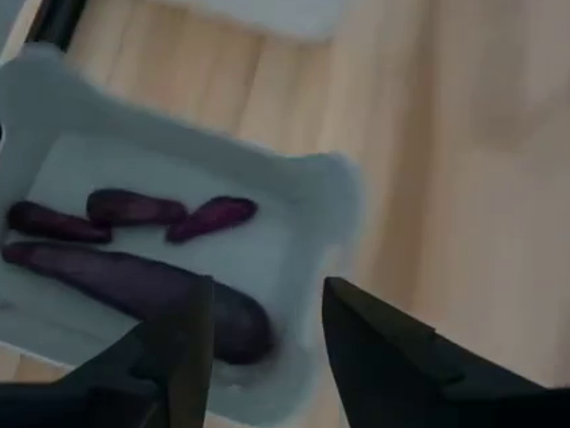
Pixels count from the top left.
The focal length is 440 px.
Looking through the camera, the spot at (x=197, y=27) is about 31.5 cm away.
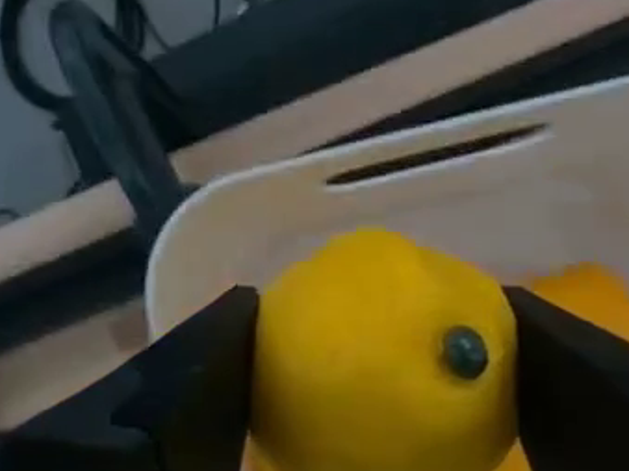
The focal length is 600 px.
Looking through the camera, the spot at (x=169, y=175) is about 17.4 cm away.
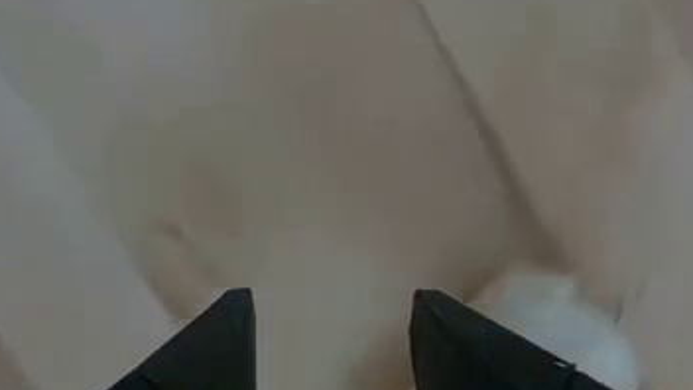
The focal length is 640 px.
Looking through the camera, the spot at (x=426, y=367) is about 9.8 cm away.
